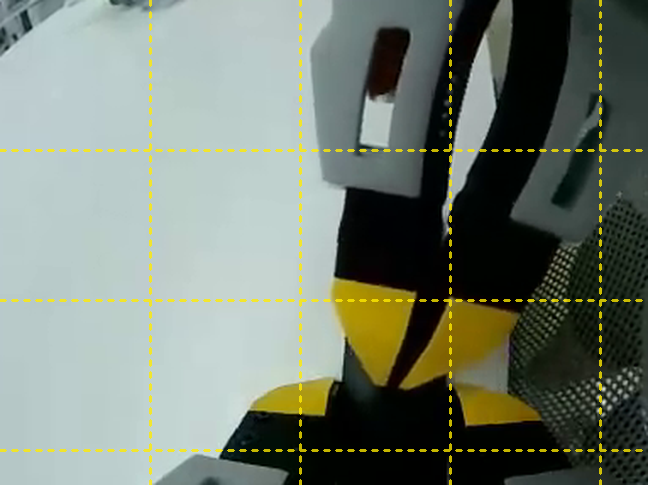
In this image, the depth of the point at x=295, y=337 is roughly 0.144 m.
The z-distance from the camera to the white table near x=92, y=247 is 0.178 m.
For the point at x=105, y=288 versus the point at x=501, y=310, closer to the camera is the point at x=501, y=310.
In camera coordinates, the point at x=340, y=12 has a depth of 0.058 m.
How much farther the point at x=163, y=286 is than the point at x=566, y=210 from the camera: 0.094 m.
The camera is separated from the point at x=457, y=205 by 0.078 m.
